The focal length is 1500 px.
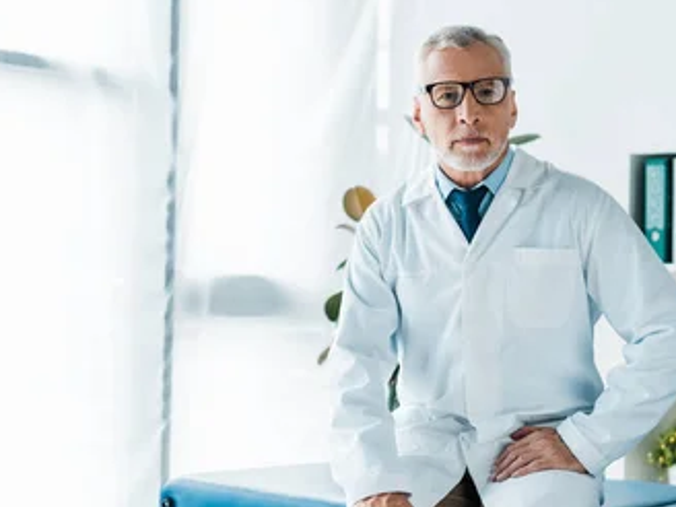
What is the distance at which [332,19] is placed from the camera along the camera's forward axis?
4.50 metres

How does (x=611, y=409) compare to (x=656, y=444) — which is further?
(x=656, y=444)

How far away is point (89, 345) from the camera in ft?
12.3

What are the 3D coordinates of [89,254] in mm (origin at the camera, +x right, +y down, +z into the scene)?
(-627, 3, 3771)

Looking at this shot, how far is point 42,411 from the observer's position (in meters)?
3.64

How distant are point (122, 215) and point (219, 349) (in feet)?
1.74

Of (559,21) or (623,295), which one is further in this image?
(559,21)

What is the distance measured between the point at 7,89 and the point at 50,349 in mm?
641

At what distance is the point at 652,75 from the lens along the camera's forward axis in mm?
4196

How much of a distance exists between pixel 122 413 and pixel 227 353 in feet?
1.44

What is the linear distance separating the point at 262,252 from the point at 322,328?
0.34 metres

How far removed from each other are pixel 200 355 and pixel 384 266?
181 cm

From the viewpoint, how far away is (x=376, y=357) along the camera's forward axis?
235cm

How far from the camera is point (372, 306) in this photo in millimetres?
2372

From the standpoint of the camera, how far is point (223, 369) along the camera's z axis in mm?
4187

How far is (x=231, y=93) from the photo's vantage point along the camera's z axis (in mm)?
4196

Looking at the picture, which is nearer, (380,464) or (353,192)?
(380,464)

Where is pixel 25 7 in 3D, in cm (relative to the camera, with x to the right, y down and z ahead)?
(-76, -60, 362)

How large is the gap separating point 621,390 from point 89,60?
2.01 metres

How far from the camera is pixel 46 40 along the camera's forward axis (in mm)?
3665

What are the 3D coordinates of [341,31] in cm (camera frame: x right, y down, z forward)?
(1, -67, 452)
